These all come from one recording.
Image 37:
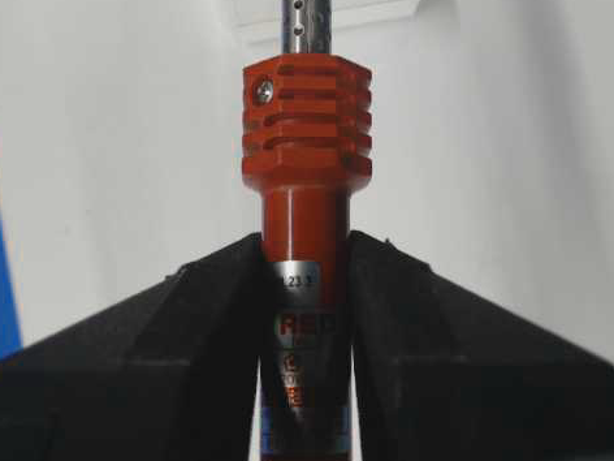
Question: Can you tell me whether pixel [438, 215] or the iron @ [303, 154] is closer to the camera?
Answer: The iron @ [303, 154].

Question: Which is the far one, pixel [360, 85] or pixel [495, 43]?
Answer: Pixel [495, 43].

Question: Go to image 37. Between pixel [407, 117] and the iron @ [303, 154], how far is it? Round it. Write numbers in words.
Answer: Twelve centimetres.

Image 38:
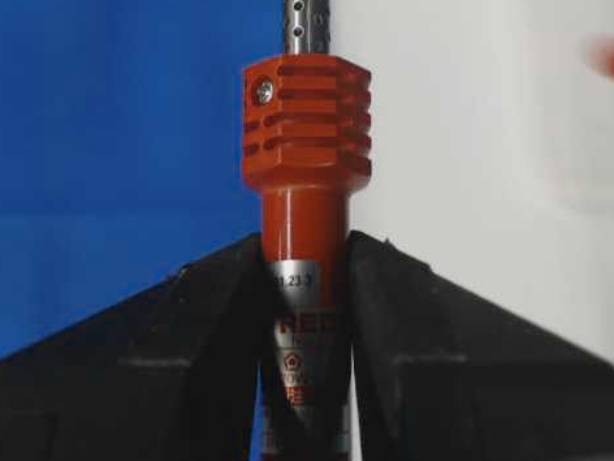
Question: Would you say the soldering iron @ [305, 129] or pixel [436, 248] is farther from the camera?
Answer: Pixel [436, 248].

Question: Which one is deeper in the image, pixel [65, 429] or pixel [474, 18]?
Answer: Pixel [474, 18].

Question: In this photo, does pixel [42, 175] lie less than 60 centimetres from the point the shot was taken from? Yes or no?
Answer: Yes.

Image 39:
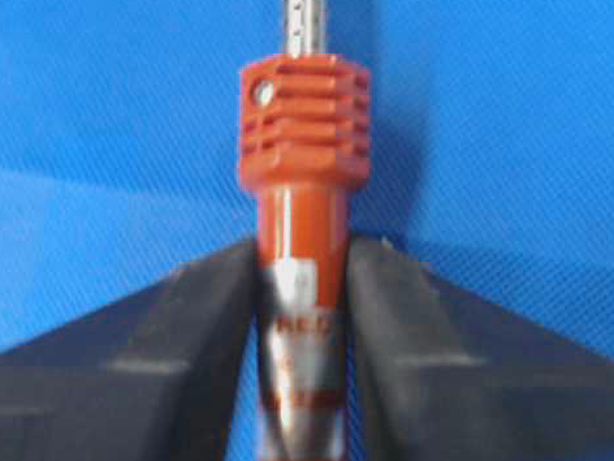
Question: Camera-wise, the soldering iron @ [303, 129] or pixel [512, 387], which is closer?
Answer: Pixel [512, 387].

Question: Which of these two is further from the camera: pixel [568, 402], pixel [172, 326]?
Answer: Pixel [172, 326].

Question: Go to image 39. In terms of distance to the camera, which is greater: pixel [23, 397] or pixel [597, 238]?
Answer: Pixel [597, 238].

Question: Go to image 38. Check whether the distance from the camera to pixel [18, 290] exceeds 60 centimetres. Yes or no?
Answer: No.

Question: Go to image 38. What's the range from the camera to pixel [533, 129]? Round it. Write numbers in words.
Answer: Thirty-two centimetres.

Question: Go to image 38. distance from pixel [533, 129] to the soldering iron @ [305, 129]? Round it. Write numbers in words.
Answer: Twenty centimetres.

